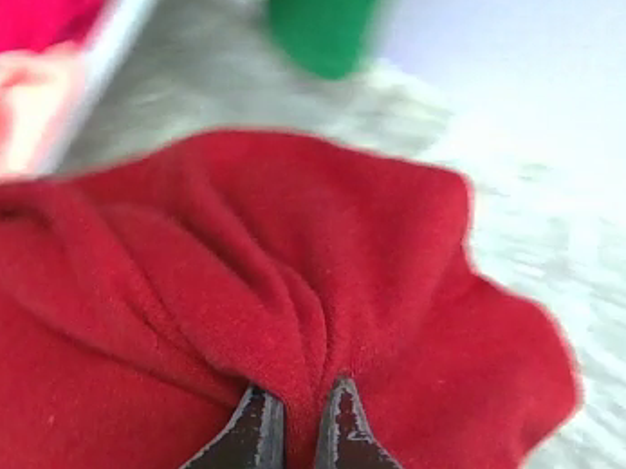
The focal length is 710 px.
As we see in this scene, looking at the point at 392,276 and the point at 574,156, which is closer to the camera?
the point at 392,276

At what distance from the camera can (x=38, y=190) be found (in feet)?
0.534

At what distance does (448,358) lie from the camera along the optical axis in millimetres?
161

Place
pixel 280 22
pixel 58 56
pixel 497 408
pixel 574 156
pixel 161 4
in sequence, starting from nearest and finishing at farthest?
pixel 497 408, pixel 58 56, pixel 280 22, pixel 161 4, pixel 574 156

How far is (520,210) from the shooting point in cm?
53.5

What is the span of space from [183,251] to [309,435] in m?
0.059

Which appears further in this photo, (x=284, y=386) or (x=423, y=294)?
(x=423, y=294)

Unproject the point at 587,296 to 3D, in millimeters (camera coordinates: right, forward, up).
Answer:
(210, 531, -48)

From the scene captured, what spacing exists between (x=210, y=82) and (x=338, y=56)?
11.2 cm

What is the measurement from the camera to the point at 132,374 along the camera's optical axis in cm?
14.7

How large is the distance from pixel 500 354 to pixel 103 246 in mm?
94

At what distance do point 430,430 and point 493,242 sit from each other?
0.387 metres

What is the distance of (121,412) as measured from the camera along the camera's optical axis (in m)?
0.144

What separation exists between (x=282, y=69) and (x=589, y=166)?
9.71 inches

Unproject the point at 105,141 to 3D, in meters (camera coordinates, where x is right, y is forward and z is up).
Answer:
(-0.128, 0.450, 0.057)

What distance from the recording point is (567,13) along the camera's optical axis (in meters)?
0.441

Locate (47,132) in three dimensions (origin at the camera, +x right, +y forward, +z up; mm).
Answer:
(-117, 323, 44)

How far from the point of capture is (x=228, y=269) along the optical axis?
0.499 ft

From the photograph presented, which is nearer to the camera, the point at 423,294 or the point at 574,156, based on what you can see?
the point at 423,294

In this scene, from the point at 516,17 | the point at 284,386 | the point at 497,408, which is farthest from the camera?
the point at 516,17

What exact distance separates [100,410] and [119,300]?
23 millimetres

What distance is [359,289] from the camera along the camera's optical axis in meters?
0.154

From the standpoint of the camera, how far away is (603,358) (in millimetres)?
519
